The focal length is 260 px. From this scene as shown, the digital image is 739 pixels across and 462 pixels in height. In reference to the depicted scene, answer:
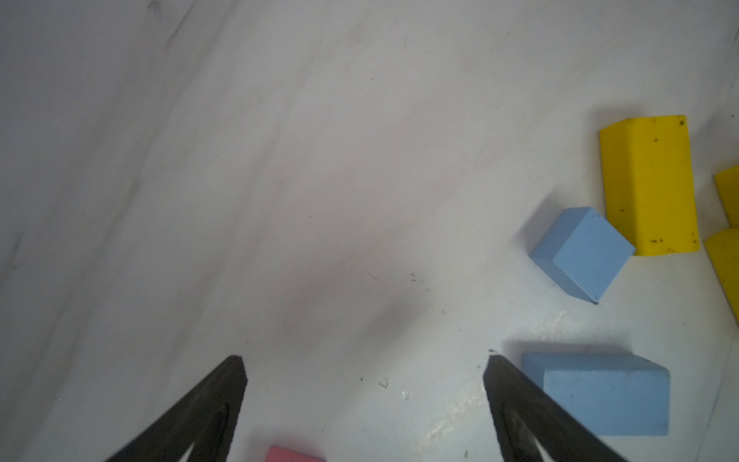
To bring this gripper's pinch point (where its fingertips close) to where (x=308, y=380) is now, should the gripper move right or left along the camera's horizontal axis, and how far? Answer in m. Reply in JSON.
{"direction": "left", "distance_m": 0.027}

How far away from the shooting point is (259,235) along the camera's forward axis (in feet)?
0.40

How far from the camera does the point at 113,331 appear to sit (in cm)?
11.9

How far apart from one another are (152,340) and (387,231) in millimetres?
119

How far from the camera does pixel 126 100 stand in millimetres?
122

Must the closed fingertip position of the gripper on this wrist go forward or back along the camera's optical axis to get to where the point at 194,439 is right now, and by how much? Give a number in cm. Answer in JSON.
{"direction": "back", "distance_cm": 2.6}

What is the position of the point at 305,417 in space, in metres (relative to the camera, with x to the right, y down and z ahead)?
(-0.028, 0.084, 0.122)

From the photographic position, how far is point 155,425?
6.4cm

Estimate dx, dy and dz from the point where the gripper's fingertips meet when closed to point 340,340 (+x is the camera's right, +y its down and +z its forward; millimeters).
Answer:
(-12, 1, 28)

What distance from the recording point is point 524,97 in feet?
0.43

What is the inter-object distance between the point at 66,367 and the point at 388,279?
151 mm

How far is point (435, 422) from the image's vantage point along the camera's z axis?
0.12 meters

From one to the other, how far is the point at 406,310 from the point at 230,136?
0.12 meters

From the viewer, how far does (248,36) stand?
125 mm

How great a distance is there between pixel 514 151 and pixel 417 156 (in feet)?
0.16

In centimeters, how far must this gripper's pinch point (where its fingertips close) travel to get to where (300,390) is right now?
4.7

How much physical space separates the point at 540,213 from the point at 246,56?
6.36 inches

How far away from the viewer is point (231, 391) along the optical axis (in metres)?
0.09

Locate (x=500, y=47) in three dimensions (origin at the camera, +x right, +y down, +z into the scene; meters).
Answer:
(0.068, -0.084, 0.131)

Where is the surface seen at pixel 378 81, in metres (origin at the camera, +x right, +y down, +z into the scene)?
(0.006, -0.066, 0.128)

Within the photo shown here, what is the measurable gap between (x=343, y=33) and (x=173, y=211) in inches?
4.50

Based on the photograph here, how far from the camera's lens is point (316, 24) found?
127 mm
